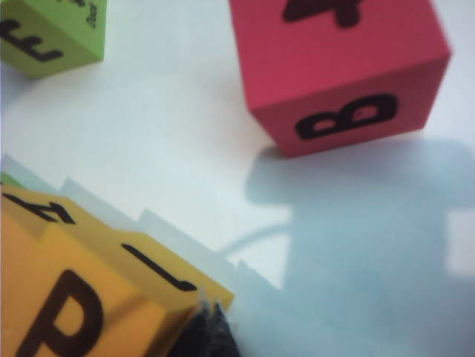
How much approach distance remains between the fingertips and the green block seen at (x=50, y=36)?
Options: 11.3 cm | 17.7 cm

11.3 cm

What's the end-effector-frame vertical offset between the gripper's line and the green block seen at (x=50, y=36)?
Options: 5.4 cm down | 5.4 cm up

5.4 cm up

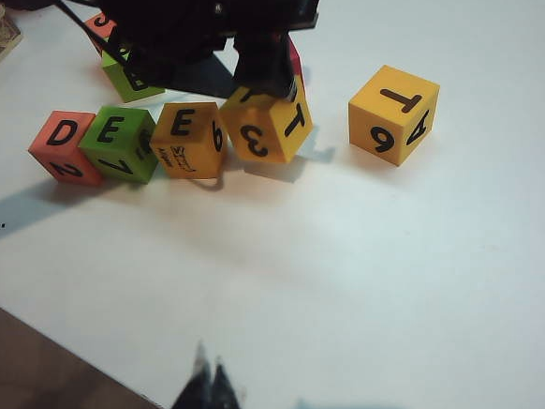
How much approach distance remains between the fingertips and the green block seen at (x=115, y=143)?
Options: 95.6 cm | 175.6 cm | 28.3 cm | 52.0 cm

28.3 cm

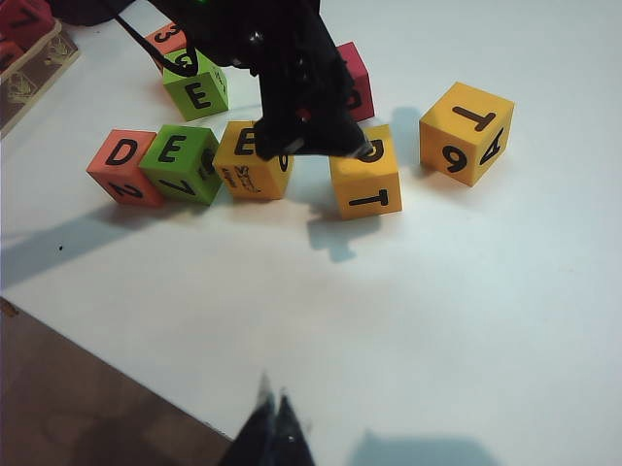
How much approach distance remains between the fingertips and the green block seen at (x=176, y=164)?
Options: 16.4 cm | 28.5 cm

28.5 cm

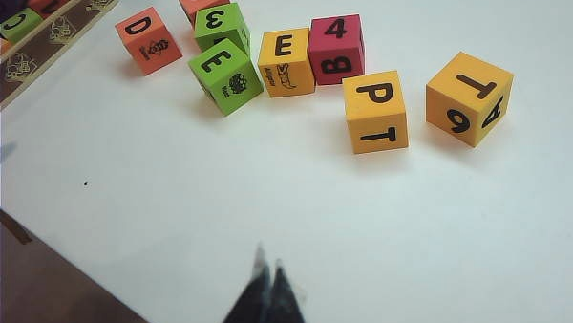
How much approach distance remains between the fingertips and the green block seen at (x=223, y=69)?
Options: 74.9 cm | 32.9 cm | 113.0 cm | 49.7 cm

32.9 cm

